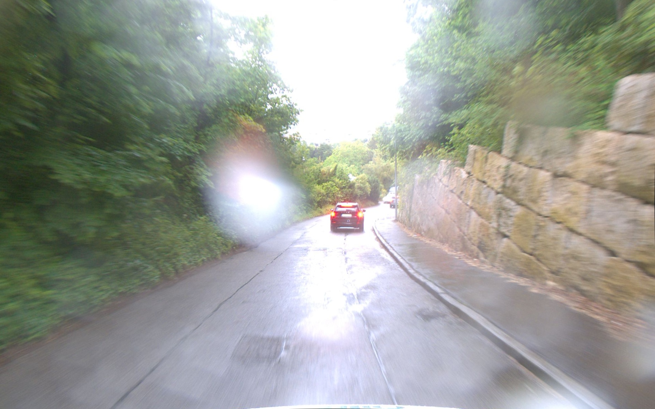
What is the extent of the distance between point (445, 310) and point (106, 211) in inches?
197

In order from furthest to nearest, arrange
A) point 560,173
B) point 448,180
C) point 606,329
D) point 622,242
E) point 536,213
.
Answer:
1. point 448,180
2. point 536,213
3. point 560,173
4. point 622,242
5. point 606,329

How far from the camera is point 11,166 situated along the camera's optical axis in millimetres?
7366

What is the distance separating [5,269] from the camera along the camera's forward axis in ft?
20.0

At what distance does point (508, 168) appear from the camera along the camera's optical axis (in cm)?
1108

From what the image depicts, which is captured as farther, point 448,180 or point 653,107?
point 448,180

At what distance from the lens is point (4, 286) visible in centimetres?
586

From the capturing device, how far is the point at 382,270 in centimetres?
1274

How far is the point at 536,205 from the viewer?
966cm

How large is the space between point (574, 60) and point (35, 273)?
822cm

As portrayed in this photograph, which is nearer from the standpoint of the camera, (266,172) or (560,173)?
(560,173)

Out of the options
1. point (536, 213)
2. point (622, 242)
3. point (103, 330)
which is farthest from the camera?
point (536, 213)

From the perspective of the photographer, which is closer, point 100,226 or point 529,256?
point 100,226

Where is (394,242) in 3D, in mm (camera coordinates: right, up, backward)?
(2070, -1313, -18458)

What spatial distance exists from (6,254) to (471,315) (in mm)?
5675

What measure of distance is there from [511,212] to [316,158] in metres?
43.6

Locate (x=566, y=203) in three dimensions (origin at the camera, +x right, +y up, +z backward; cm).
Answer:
(360, -4, -848)

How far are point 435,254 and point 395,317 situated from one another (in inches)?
287

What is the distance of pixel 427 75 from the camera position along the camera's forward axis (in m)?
22.5

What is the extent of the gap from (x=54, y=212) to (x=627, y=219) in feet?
24.2

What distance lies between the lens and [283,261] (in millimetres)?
14225

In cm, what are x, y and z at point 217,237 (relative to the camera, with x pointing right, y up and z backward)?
(-298, -90, -1427)

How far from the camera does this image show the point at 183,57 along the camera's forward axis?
412 inches
